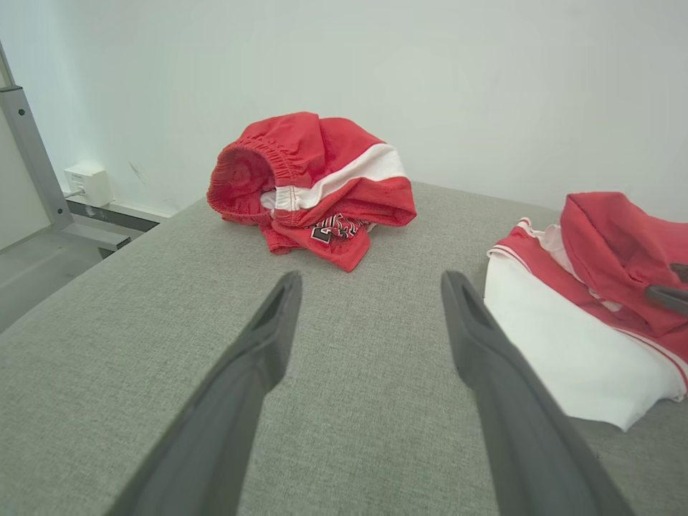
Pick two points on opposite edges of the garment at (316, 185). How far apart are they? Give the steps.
True size: about 13.4 cm
Opposite edges: (271, 251), (358, 126)
Size in pixels = sqrt((358 - 271)^2 + (251 - 126)^2) = 152 px
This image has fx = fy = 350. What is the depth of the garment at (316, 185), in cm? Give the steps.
Distance = focal length * true size / size in pixels = 350 * 13.4 / 152 = 30.9 cm
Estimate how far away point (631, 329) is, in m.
0.240
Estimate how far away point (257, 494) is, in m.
0.168
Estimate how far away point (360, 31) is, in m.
0.568
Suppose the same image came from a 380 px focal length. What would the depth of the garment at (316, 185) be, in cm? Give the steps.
Distance = focal length * true size / size in pixels = 380 * 13.4 / 152 = 33.5 cm
